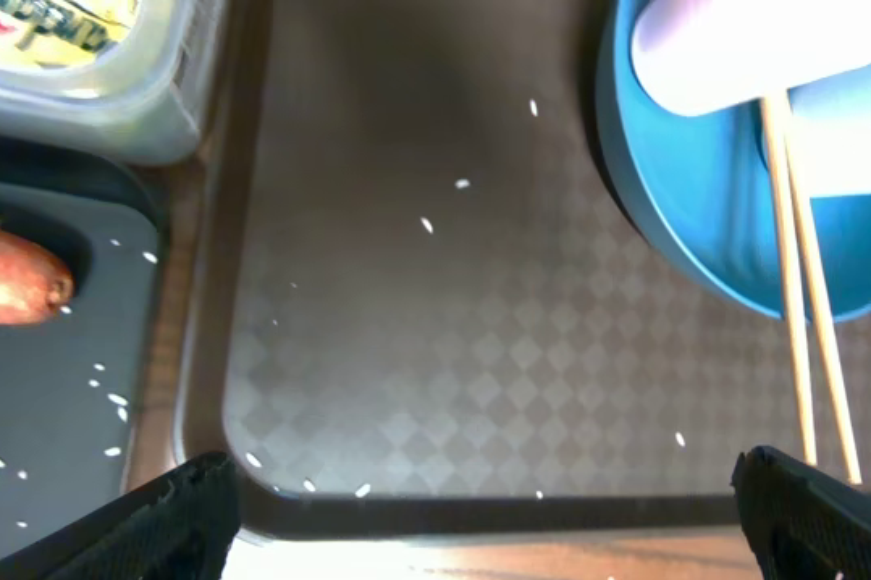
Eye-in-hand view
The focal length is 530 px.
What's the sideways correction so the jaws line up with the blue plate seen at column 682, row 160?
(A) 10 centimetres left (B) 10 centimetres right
(B)
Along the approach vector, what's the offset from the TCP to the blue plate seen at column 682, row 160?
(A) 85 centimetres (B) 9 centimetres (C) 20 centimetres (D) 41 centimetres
(C)
